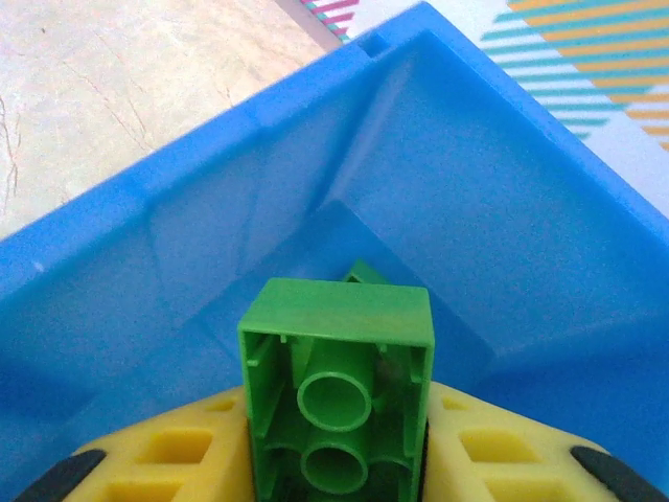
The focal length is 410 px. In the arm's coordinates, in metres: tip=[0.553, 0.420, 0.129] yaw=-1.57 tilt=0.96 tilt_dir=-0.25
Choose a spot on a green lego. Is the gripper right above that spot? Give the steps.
Green lego: pixel (337, 387)
Where the gripper would land: (336, 407)
Gap right in the picture ≈ -0.006 m
Gap up in the picture ≈ 0.001 m
Picture right, in the arm's axes = (cos(yaw), sin(yaw)) = (cos(-1.57), sin(-1.57)) = (0.001, -1.000)
Picture up, in the arm's axes = (-sin(yaw), cos(yaw)) = (1.000, 0.001)
Move = gap right × picture right + gap up × picture up = -0.006 × (0.001, -1.000) + 0.001 × (1.000, 0.001) = (0.001, 0.006) m
Target = tip + move = (0.553, 0.420) + (0.001, 0.006) = (0.554, 0.426) m
Distance to move = √(0.001² + 0.006²) = 0.006 m
Lined up (within 0.02 m)? 0.006 < 0.02, so yes
